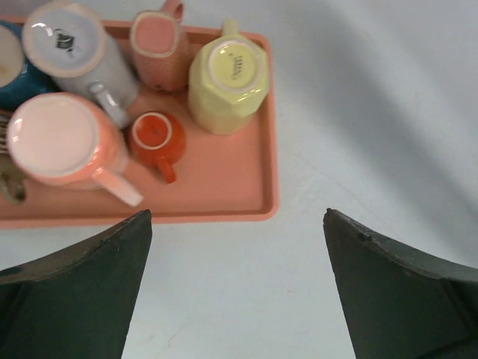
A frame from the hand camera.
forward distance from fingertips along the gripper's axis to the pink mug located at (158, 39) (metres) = 0.186
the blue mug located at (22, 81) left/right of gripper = left
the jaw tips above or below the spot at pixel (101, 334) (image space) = above
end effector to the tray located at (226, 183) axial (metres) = 0.146
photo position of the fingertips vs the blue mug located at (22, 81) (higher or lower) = lower
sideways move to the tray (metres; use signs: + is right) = -0.016
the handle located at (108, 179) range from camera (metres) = 0.275
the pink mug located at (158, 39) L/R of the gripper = left
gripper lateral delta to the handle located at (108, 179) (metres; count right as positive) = -0.124
